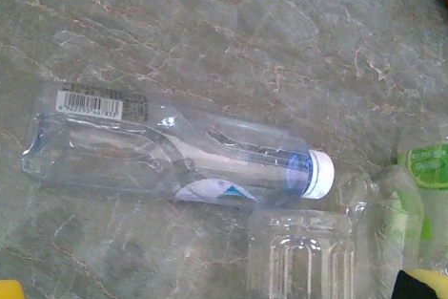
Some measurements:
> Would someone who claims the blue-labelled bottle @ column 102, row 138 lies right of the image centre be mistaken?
Yes
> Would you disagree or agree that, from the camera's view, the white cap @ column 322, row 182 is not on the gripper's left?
Agree
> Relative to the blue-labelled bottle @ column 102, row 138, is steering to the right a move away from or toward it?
Away from
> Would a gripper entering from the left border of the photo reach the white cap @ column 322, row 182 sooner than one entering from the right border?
No
